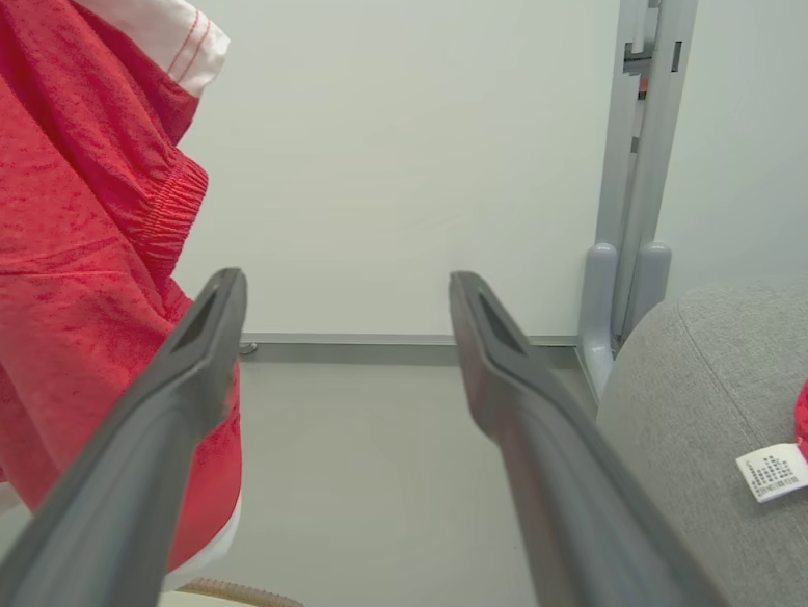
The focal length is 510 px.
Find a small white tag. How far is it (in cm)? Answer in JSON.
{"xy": [775, 469], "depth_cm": 24.8}
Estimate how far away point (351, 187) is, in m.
0.703
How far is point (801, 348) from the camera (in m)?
0.310
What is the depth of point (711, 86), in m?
0.566
